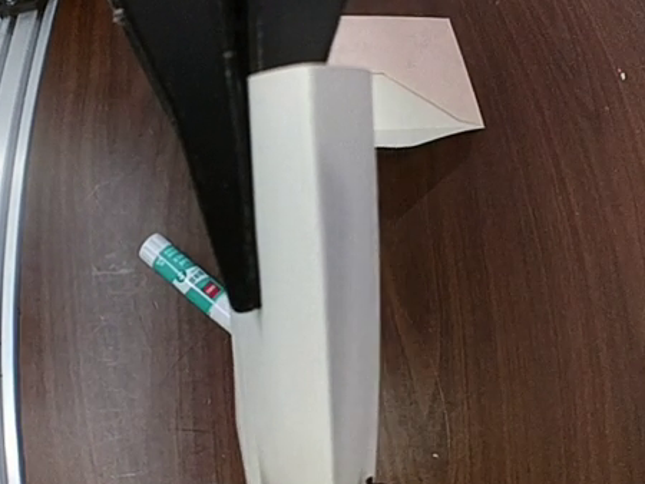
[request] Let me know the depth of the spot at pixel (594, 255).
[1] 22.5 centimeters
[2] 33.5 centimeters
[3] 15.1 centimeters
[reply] 2
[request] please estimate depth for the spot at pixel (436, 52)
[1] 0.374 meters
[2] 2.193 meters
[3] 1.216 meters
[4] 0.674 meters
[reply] 1
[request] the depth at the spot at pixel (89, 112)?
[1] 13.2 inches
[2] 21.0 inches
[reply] 1
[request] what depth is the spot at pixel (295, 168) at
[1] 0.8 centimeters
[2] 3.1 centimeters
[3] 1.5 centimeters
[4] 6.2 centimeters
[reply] 4
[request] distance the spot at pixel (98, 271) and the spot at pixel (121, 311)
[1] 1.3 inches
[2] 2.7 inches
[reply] 1
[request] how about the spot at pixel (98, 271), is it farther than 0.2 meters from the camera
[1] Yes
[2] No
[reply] 1
